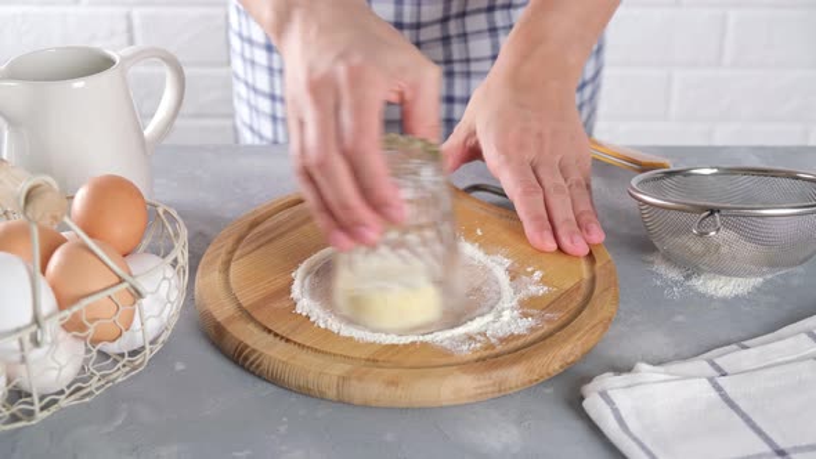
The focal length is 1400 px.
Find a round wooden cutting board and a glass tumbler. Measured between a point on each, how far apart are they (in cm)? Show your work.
Round wooden cutting board: at (390, 368), depth ~ 79.2 cm
Glass tumbler: at (405, 253), depth ~ 86.2 cm
Difference across the image ~ 6.4 cm
Depth difference = 86.2 - 79.2 = 7.0 cm
Straight-line distance = sqrt(difference across the image**2 + depth difference**2) = sqrt(6.4**2 + 7.0**2) = 9.5 cm
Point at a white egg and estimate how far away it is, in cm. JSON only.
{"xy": [150, 303], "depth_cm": 79.5}
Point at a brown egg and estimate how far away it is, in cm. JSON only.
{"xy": [85, 282], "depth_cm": 74.7}
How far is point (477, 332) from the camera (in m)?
0.829
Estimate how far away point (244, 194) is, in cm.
104.8
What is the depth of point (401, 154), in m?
0.851
